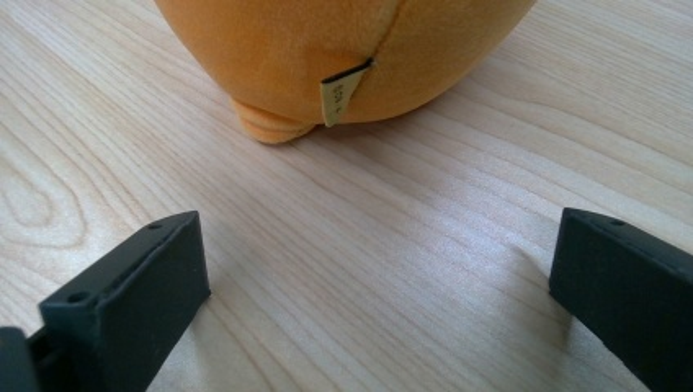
Prompt: Where along the depth axis is the orange plush toy seen at <327, 49>, counting from the camera? Report lengths in centimetres.
Response: 6.7 cm.

Prompt: Where along the depth axis is the point at <160, 187>, counting from the camera? Report lengths in centimetres.
Response: 10.9 cm.

Prompt: Where along the depth axis is the small fabric tag seen at <339, 92>, counting from the camera? Report lengths in centimetres.
Response: 7.5 cm.

Prompt: Where along the depth axis is the point at <636, 249>, counting from the camera? Report lengths in centimetres.
Response: 6.2 cm.

Prompt: Where along the depth axis is the point at <121, 139>, counting from the camera? Report lengths in centimetres.
Response: 11.7 cm.

Prompt: Where along the depth axis is the point at <110, 191>, counting from the camera? Report lengths in centimetres.
Response: 10.8 cm.

Prompt: Which one is closer up, the point at <378, 201> or the point at <167, 325>?
Response: The point at <167, 325>.

